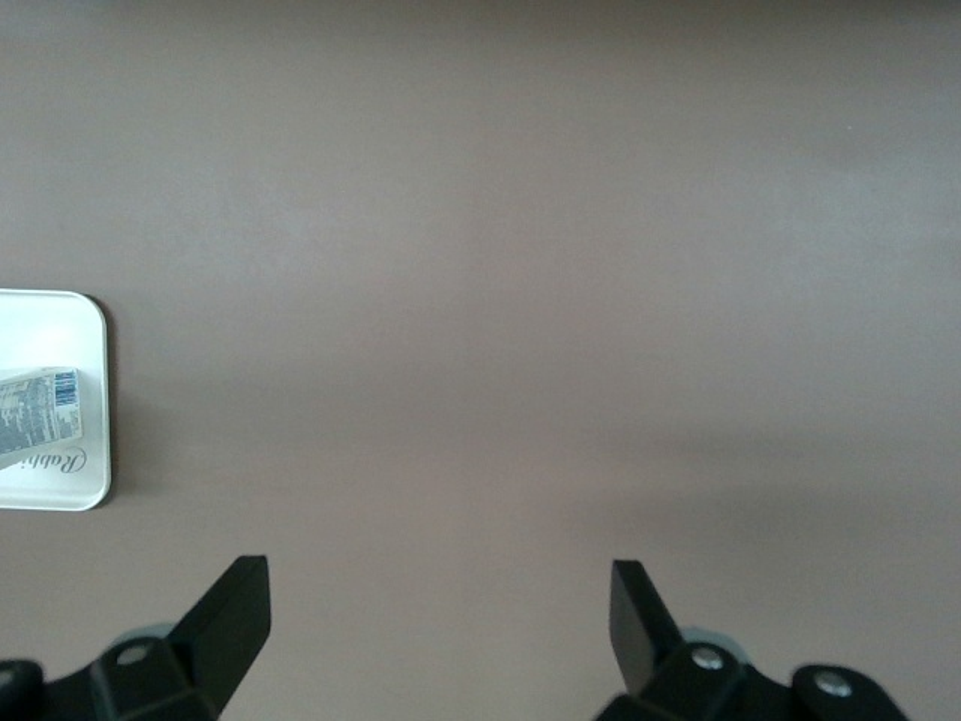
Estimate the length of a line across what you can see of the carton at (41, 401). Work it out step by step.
Physical span: about 7.8 cm
Edges: (41, 368), (41, 452)
Span in the image = 452 - 368 = 84 px
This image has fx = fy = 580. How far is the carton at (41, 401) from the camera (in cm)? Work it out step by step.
Distance from the camera = focal length * physical span / span in the image = 580 * 7.8 / 84 = 53.9 cm
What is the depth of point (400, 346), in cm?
56.6
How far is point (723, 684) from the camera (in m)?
0.097
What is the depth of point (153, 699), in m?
0.095
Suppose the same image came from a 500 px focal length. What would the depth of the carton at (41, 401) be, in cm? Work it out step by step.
Distance from the camera = focal length * physical span / span in the image = 500 * 7.8 / 84 = 46.4 cm
